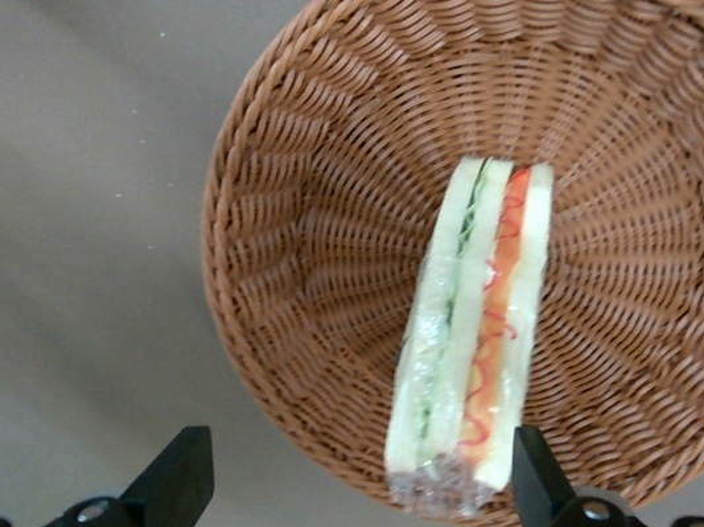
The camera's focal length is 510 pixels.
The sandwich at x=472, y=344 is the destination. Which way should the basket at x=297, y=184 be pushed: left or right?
right
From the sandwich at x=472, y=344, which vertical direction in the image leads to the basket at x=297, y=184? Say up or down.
up
